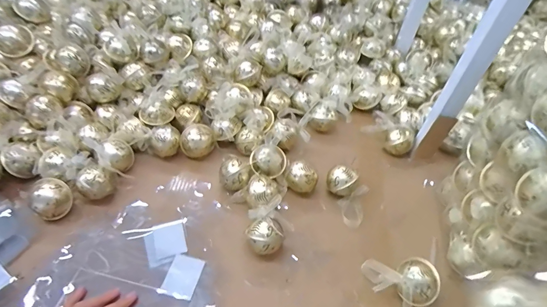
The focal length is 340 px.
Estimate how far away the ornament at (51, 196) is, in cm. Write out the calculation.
Edges: (29, 199), (73, 199)
Physical span ≈ 6.9 cm
Span in the image = 73 - 29 = 44 px
Depth = focal length · physical span / span in the image = 340 · 6.9 / 44 = 53.3 cm
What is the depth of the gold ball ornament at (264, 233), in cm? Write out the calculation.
Edges: (245, 235), (284, 235)
Physical span ≈ 5.6 cm
Span in the image = 284 - 245 = 39 px
Depth = focal length · physical span / span in the image = 340 · 5.6 / 39 = 48.8 cm
